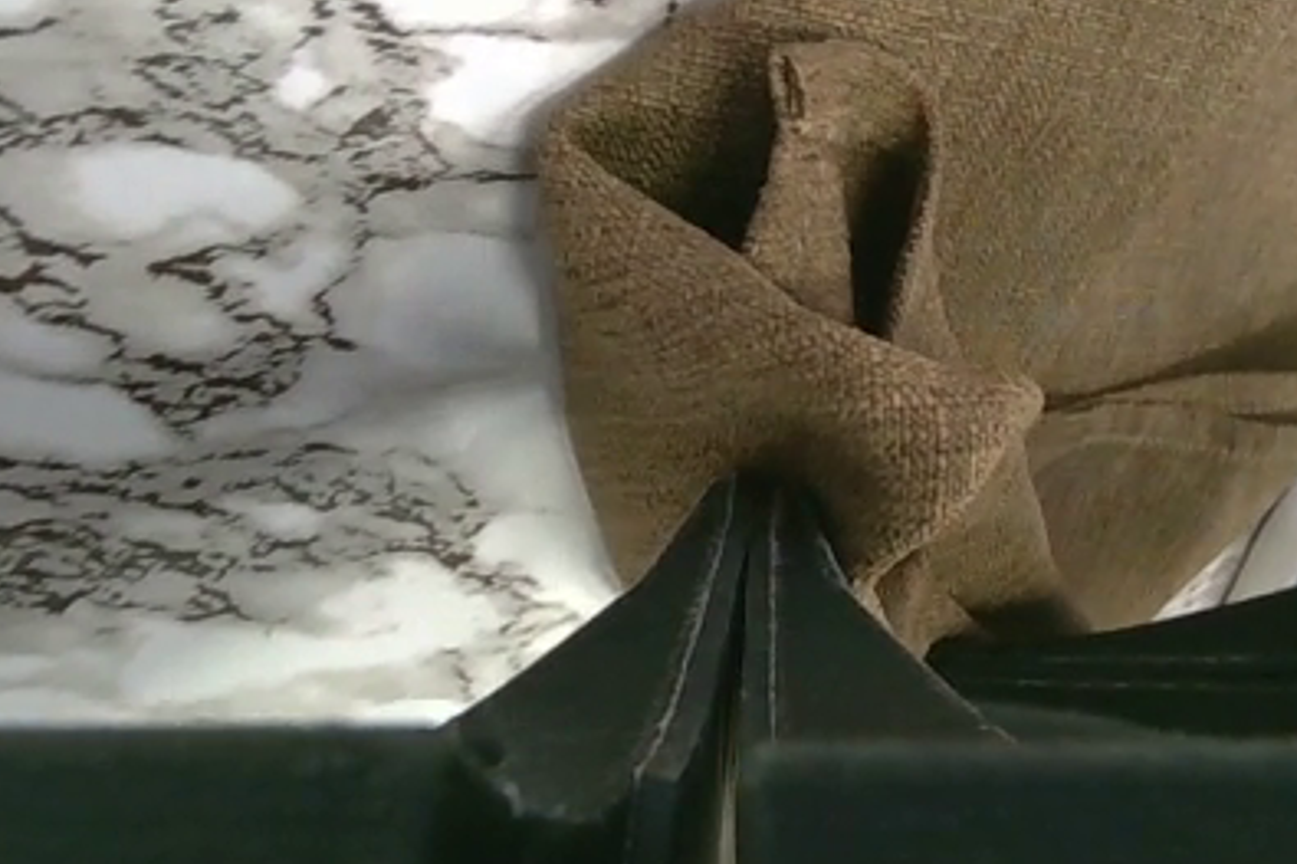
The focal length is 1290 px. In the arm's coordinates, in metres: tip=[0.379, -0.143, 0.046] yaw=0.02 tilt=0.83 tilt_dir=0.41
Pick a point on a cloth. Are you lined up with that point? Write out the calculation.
Cloth: at (973, 231)
Going straight down, the gripper lands at: (661, 447)
Error right in the image ≈ 0.063 m
Error up in the image ≈ 0.005 m
Image right, in the arm's axes = (cos(yaw), sin(yaw)) = (cos(0.02), sin(0.02)) = (1.000, 0.020)
Image up, in the arm's axes = (-sin(yaw), cos(yaw)) = (-0.020, 1.000)
Move = error right × image right + error up × image up = 0.063 × (1.000, 0.020) + 0.005 × (-0.020, 1.000) = (0.063, 0.006) m
New position = tip + move = (0.379, -0.143) + (0.063, 0.006) = (0.442, -0.137) m
Distance to move = √(0.063² + 0.006²) = 0.063 m
Lined up (within 0.02 m)? 0.063 ≥ 0.02, so no
